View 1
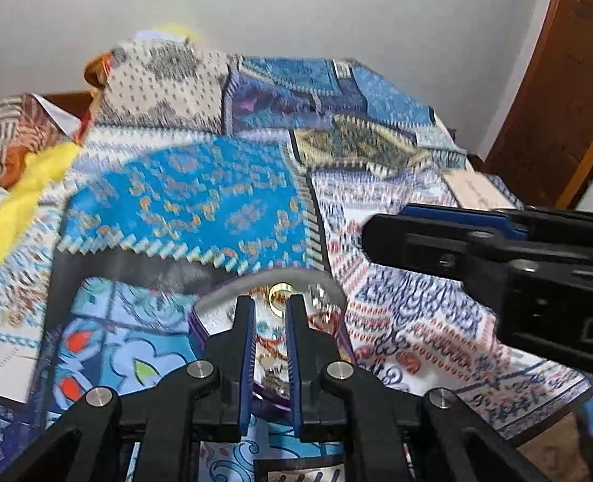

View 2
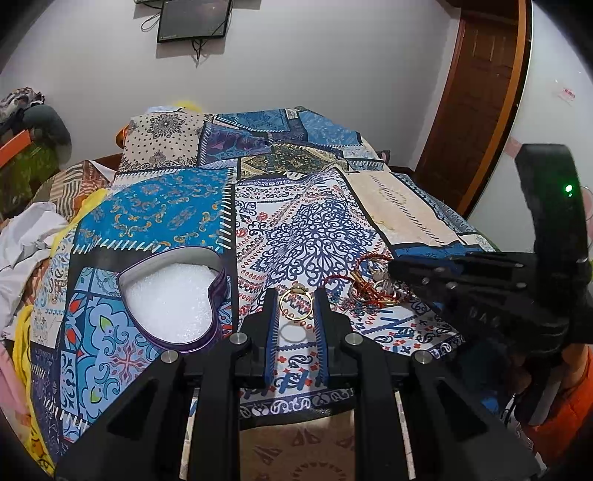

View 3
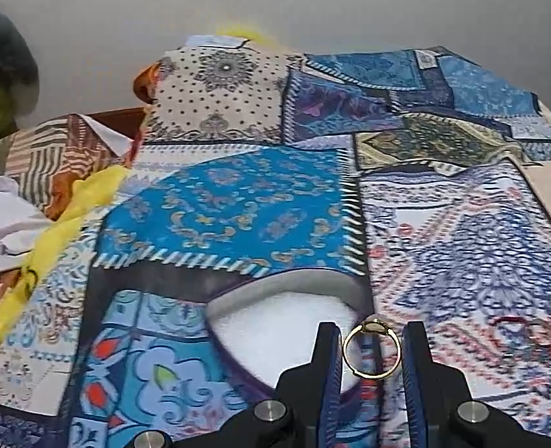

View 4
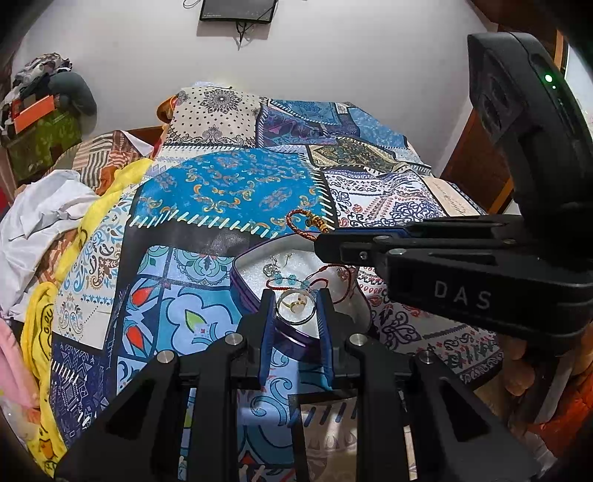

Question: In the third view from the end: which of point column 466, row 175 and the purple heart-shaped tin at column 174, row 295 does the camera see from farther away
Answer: point column 466, row 175

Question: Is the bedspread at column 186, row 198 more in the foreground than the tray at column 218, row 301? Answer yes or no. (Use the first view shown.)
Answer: no

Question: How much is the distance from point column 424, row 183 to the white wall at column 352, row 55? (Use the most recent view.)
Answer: approximately 1.351 meters

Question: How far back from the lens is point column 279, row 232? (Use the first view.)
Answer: approximately 0.289 meters

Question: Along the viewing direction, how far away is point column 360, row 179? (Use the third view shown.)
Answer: approximately 0.387 meters

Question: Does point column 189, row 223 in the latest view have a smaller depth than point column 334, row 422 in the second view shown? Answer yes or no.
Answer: no

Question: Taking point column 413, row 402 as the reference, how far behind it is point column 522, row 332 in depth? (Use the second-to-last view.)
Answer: approximately 0.107 meters

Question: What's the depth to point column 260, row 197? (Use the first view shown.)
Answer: approximately 0.310 meters

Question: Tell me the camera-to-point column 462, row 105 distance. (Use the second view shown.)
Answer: approximately 1.297 meters

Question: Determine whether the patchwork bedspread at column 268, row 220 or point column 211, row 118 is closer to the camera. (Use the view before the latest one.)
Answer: the patchwork bedspread at column 268, row 220

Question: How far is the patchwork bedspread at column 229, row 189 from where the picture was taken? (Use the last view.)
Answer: approximately 0.248 meters

